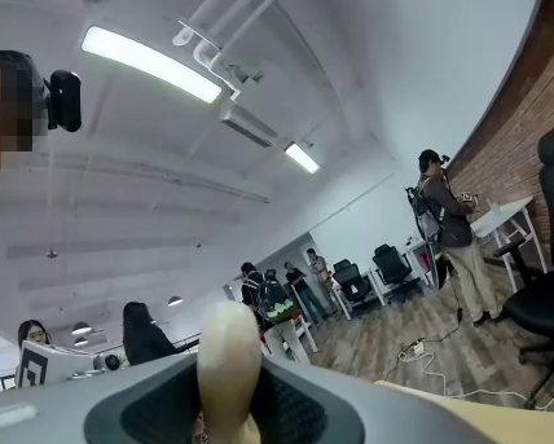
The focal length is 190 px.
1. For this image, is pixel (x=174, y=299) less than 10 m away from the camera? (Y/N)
Y
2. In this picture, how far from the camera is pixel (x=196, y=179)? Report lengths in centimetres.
That's 338.4 cm.
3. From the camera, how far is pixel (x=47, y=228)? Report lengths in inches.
I'd estimate 79.6 in.
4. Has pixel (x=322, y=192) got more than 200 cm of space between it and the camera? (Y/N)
Y
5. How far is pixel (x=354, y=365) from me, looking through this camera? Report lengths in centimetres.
191.2 cm from the camera.
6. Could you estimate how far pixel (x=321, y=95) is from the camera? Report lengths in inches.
Pixel (x=321, y=95) sits about 111.9 in away.
